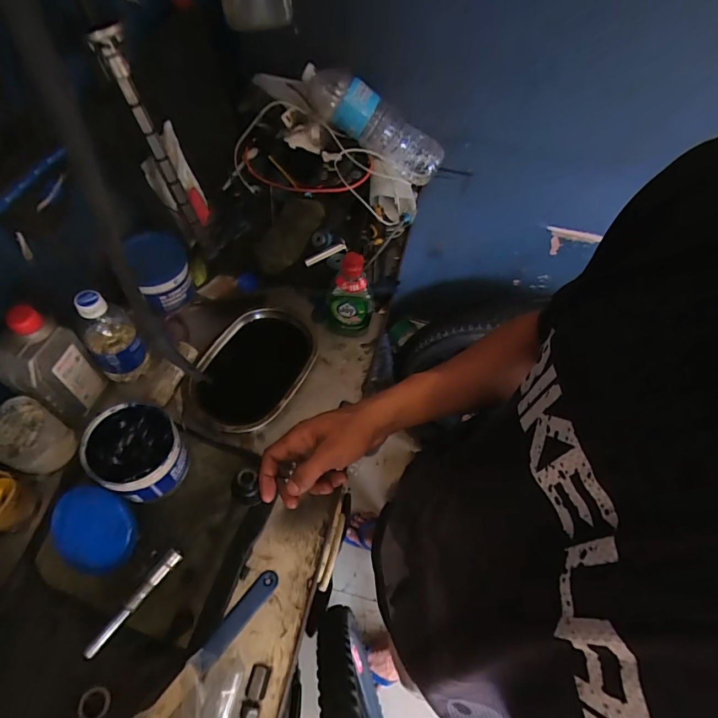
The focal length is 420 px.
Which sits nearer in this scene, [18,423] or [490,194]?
[18,423]

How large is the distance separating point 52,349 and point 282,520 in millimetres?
340

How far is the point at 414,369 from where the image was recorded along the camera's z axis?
50.25 inches

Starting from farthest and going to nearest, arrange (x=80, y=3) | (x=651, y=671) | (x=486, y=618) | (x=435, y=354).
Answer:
(x=435, y=354) > (x=80, y=3) > (x=486, y=618) > (x=651, y=671)

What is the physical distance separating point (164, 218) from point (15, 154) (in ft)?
0.775

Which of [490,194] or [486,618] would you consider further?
[490,194]

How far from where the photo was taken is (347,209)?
0.816 meters

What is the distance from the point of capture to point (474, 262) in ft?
3.776

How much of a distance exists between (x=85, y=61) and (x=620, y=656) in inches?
26.87

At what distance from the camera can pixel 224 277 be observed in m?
0.729

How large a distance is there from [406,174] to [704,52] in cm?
59.7

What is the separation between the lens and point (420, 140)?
2.800 feet

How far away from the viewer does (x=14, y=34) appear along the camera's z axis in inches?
17.13

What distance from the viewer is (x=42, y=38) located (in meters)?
0.445

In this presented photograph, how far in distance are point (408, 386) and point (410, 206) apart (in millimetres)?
525

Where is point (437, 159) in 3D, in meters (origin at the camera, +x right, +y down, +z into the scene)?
(0.160, -0.405, 0.853)

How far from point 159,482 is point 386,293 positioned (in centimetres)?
45.0

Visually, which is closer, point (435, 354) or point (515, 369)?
point (515, 369)

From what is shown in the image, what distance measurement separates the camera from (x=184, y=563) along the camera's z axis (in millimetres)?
501

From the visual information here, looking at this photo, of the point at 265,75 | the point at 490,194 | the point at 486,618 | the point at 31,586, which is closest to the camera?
the point at 486,618

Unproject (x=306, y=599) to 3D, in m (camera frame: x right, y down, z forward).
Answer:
(-0.063, 0.286, 0.499)

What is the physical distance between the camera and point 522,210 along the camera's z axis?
103.1cm

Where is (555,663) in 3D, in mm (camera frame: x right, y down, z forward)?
(105, 164, 225)
